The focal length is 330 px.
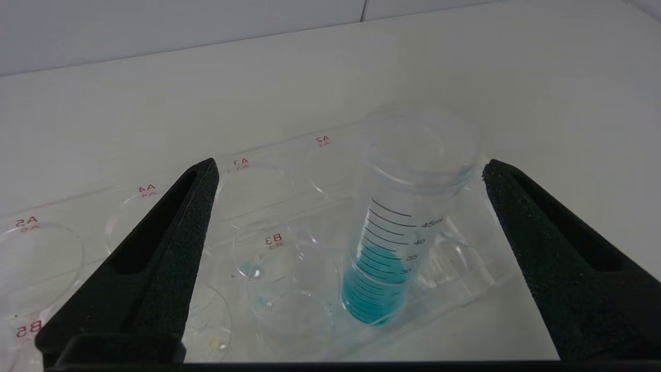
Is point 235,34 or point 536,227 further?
point 235,34

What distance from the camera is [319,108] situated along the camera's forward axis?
263 mm

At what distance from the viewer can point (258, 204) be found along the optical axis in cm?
20.9

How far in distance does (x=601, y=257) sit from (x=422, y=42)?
1.003 feet

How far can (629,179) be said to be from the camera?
0.275m

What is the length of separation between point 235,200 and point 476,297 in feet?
0.519

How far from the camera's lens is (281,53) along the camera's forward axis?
11.46 inches

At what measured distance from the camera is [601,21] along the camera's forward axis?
426 mm

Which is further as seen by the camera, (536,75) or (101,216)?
(536,75)

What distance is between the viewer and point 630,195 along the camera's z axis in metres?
0.265

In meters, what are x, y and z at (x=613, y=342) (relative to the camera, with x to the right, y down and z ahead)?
(0.055, 0.031, 0.064)

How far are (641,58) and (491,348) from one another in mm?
422

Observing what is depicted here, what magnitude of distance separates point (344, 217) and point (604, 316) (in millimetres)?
154

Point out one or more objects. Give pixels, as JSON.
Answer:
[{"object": "clear rack", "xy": [288, 171]}]

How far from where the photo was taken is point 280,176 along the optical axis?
22.3 cm

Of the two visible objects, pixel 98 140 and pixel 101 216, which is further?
pixel 98 140

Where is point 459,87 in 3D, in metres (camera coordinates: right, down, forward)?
(0.122, -0.089, 0.306)

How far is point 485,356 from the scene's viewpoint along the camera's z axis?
0.594ft
